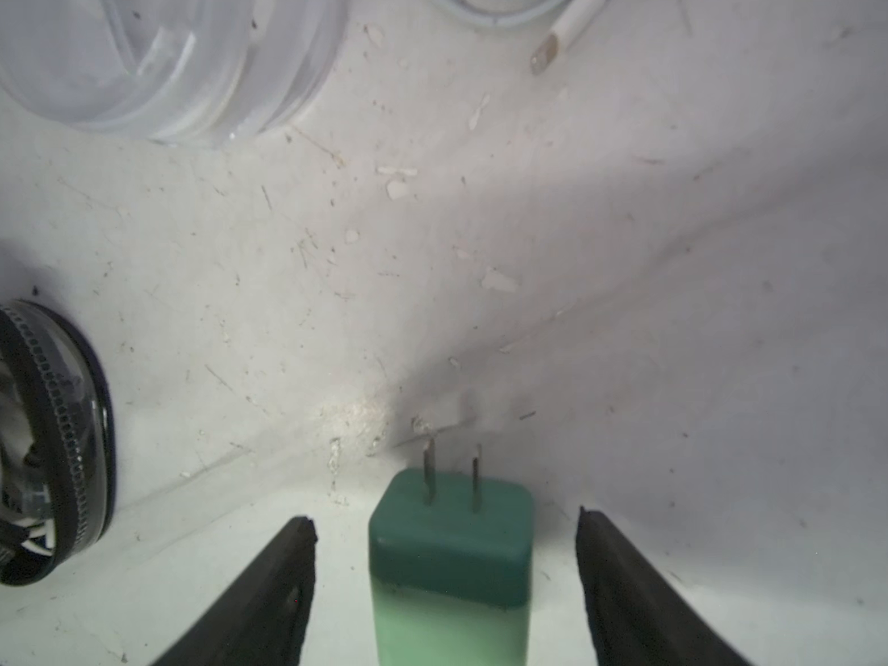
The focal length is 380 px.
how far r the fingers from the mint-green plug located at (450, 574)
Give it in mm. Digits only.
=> 8
